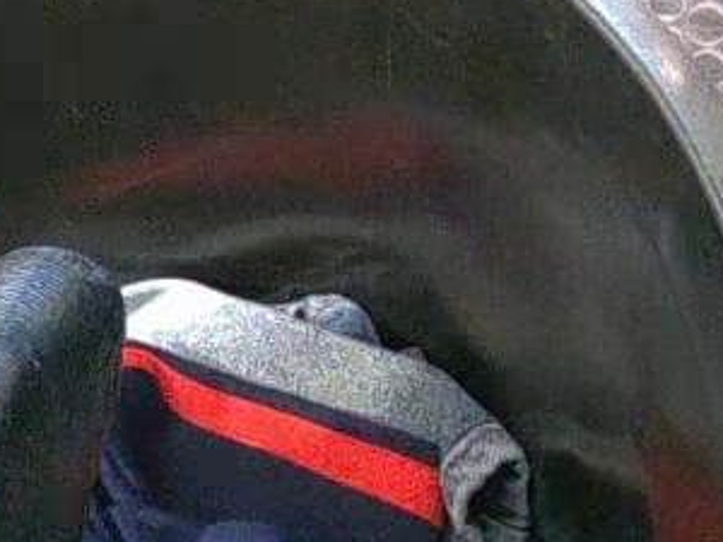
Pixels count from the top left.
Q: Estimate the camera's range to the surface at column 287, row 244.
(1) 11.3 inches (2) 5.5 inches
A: 1
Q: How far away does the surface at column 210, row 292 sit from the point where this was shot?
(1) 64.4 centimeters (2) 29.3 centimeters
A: 2
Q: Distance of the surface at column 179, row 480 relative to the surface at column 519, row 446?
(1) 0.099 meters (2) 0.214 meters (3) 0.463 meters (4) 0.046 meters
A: 1
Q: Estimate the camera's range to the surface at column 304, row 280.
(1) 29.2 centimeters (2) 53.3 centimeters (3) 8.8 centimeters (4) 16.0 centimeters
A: 1
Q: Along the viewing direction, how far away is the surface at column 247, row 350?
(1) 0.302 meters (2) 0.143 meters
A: 1
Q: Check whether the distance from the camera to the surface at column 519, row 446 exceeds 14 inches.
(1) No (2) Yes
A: 1
